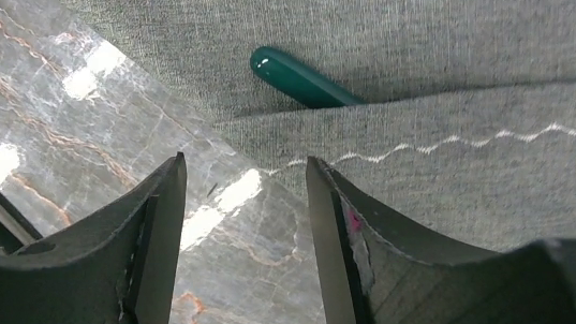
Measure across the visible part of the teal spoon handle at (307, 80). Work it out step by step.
Real span ≈ 1.6 cm
Edge pixels: (296, 100), (314, 70)
Apparent span = √((314 - 296)² + (100 - 70)²) = 35 px
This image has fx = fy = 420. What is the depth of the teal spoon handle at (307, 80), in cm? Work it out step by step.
Depth = focal length · real span / apparent span = 420 · 1.6 / 35 = 19.2 cm
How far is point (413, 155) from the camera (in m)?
0.181
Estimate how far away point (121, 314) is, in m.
0.077
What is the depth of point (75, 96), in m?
0.207
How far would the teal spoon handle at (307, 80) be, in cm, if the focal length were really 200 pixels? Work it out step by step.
Depth = focal length · real span / apparent span = 200 · 1.6 / 35 = 9.1 cm
